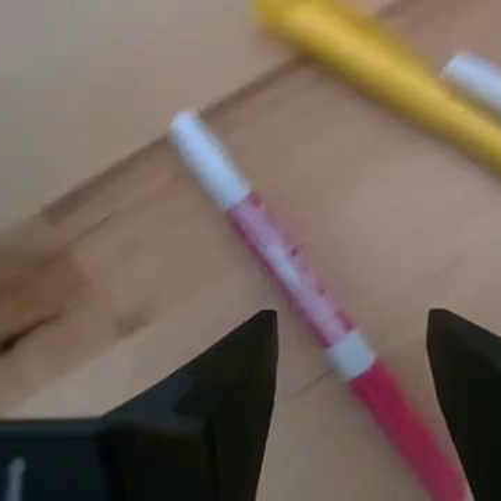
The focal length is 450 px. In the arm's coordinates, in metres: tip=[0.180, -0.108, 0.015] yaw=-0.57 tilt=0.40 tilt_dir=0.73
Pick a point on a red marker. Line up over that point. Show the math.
Red marker: pixel (285, 272)
Spot straight below the gripper: (340, 320)
Offset right in the image ~ -0.016 m
Offset up in the image ~ 0.014 m
Image right, in the arm's axes = (cos(yaw), sin(yaw)) = (cos(-0.57), sin(-0.57)) = (0.842, -0.540)
Image up, in the arm's axes = (-sin(yaw), cos(yaw)) = (0.540, 0.842)
Move = offset right * image right + offset up * image up = -0.016 * (0.842, -0.540) + 0.014 * (0.540, 0.842) = (-0.006, 0.020) m
Target = tip + move = (0.180, -0.108) + (-0.006, 0.020) = (0.174, -0.088) m
Length of the move = sqrt((-0.006)**2 + 0.020**2) = 0.021 m
Lined up already (within 0.02 m)? 0.021 >= 0.02, so no
